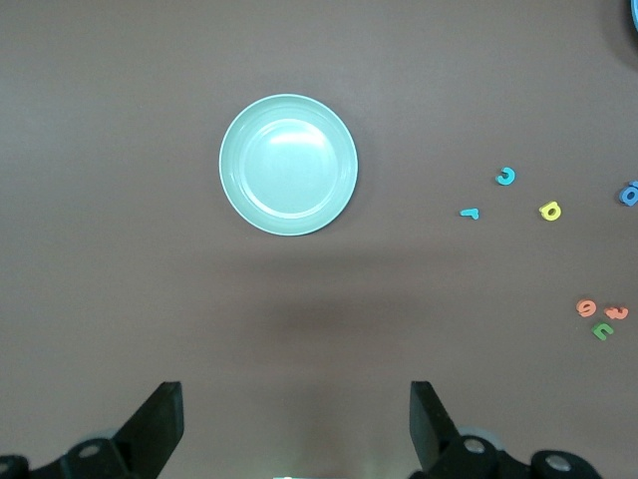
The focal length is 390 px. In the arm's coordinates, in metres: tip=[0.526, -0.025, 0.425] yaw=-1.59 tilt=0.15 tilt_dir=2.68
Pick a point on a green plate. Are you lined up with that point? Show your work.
Green plate: pixel (289, 167)
Where the gripper would land: (334, 220)
Error right in the picture ≈ -0.064 m
Error up in the picture ≈ 0.081 m
Picture right, in the arm's axes = (cos(yaw), sin(yaw)) = (cos(-1.59), sin(-1.59)) = (-0.019, -1.000)
Picture up, in the arm's axes = (-sin(yaw), cos(yaw)) = (1.000, -0.019)
Move = error right * picture right + error up * picture up = -0.064 * (-0.019, -1.000) + 0.081 * (1.000, -0.019) = (0.082, 0.062) m
Goal = tip + move = (0.526, -0.025) + (0.082, 0.062) = (0.608, 0.037) m
Distance to move = sqrt(0.082^2 + 0.062^2) = 0.103 m
Lined up (within 0.02 m)? 0.103 >= 0.02, so no
